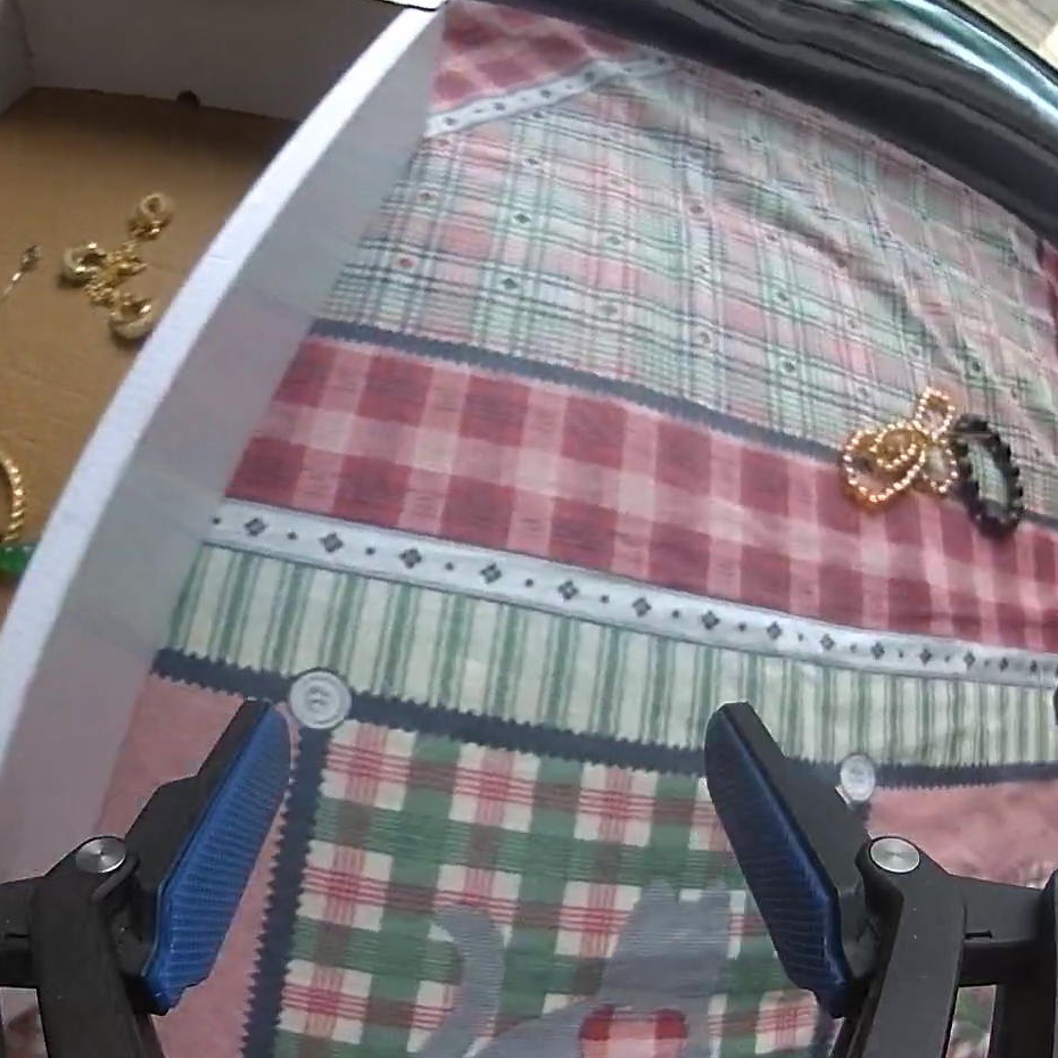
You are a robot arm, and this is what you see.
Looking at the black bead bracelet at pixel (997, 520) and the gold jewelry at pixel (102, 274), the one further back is the black bead bracelet.
